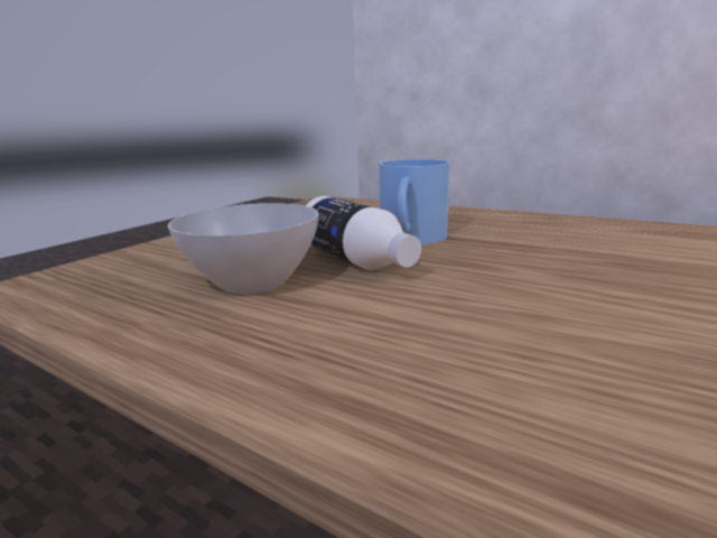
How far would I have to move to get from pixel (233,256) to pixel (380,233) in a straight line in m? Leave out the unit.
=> 0.136
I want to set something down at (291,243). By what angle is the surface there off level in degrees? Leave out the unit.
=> 70
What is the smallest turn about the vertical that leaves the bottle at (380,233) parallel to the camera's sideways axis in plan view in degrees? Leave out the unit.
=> 55
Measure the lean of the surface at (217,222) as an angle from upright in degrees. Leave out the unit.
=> 19
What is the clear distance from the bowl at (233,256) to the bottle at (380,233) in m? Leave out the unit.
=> 0.023
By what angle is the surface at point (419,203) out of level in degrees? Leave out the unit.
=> 90
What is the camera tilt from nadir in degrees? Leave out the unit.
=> 71
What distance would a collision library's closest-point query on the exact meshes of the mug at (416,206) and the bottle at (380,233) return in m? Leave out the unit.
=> 0.025
